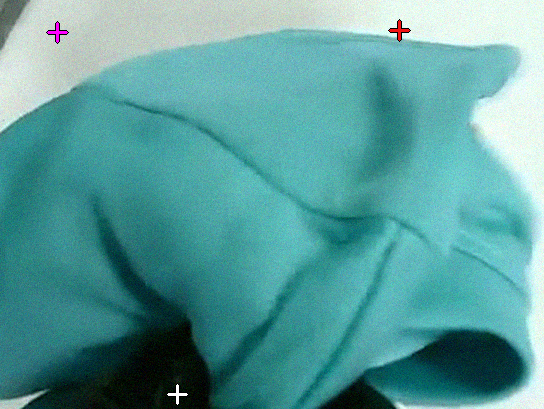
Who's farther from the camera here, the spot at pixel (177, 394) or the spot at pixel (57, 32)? spot at pixel (57, 32)
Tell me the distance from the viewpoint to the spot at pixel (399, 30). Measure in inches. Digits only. 12.4
